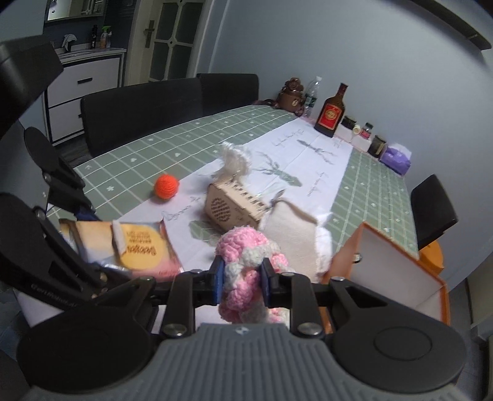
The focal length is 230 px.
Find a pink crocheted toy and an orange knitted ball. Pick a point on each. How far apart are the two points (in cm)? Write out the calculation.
Pink crocheted toy: at (243, 247), depth ≈ 13.9 cm
Orange knitted ball: at (166, 185), depth ≈ 38.5 cm
Difference across the image ≈ 14.6 cm
Depth difference = 38.5 − 13.9 = 24.6 cm
Straight-line distance = √(difference across the image² + depth difference²) = √(14.6² + 24.6²) = 28.6 cm
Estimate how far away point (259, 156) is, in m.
0.634
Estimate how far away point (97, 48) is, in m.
1.422
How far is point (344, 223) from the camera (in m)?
0.512
